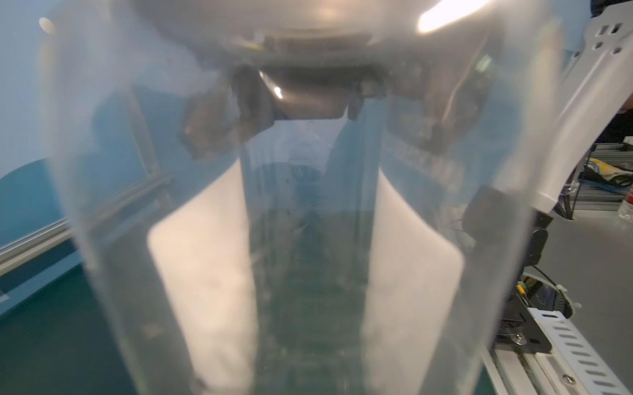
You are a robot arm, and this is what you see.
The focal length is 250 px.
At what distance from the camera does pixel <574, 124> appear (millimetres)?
280 millimetres
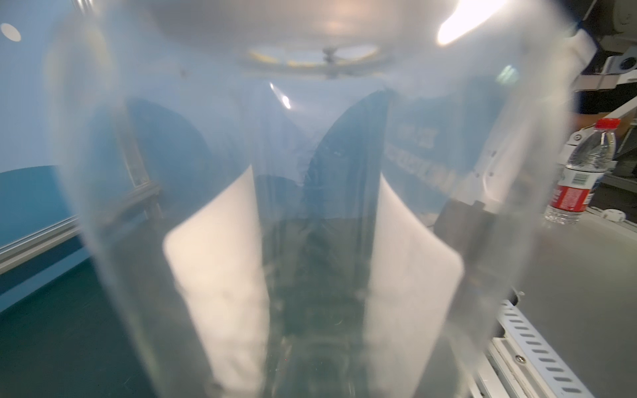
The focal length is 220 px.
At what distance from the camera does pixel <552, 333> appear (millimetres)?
308 millimetres
